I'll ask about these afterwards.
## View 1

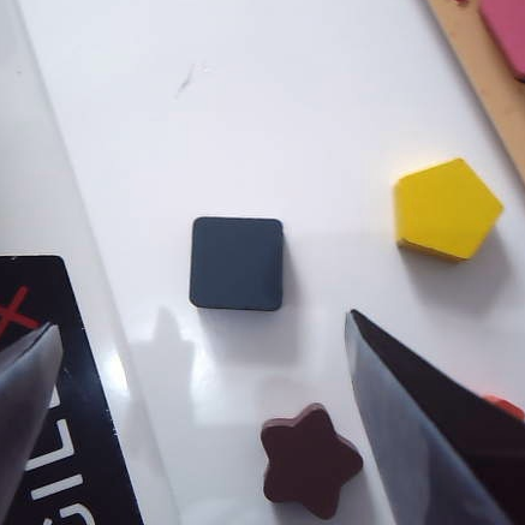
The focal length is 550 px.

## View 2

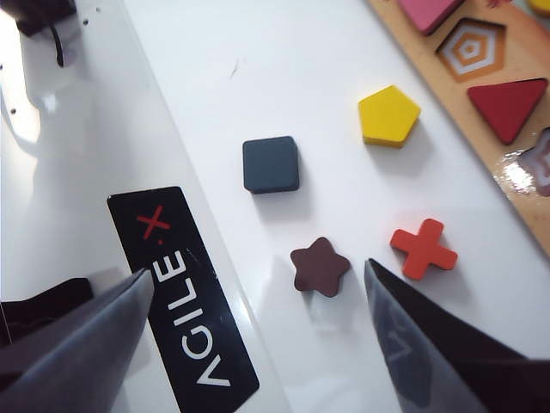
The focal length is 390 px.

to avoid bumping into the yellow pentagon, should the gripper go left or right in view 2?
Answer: left
